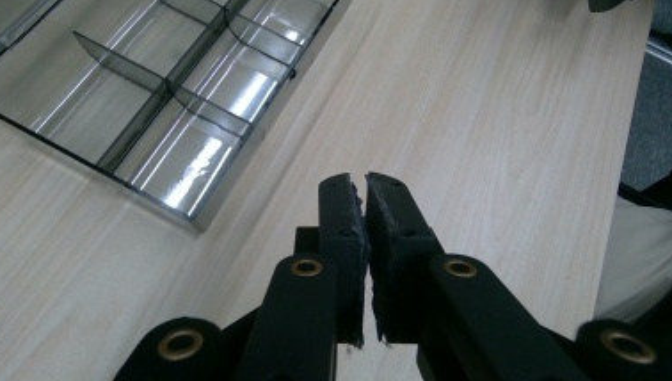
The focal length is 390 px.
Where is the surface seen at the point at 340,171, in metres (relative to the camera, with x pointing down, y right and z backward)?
(-0.011, 0.003, -0.233)

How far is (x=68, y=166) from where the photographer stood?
0.206m

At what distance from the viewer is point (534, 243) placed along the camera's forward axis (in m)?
0.238

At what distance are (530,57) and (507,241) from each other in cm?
14.7

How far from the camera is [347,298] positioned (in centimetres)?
8.0

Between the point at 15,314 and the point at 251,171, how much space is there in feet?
0.437

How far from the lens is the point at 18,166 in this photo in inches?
7.95

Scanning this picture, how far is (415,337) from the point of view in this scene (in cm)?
8.3

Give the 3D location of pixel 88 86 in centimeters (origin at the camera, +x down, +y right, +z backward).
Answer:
(-6.3, -14.9, -22.4)

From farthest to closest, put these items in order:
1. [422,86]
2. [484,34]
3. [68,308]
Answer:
[484,34]
[422,86]
[68,308]

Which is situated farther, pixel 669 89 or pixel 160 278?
pixel 669 89

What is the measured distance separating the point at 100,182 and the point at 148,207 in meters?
0.030

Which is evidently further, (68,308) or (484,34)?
(484,34)

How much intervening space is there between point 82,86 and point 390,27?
207 millimetres

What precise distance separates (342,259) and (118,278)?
0.530 feet

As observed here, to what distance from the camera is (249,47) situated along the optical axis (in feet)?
0.820

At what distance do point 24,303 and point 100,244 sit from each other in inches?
1.64

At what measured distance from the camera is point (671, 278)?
1.152ft

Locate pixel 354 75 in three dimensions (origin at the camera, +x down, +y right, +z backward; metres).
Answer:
(-0.077, 0.012, -0.258)

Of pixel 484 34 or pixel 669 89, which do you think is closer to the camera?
pixel 484 34

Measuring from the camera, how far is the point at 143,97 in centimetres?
22.8

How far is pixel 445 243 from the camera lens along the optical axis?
0.749 feet

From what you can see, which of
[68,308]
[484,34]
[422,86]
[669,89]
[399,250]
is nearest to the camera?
[399,250]
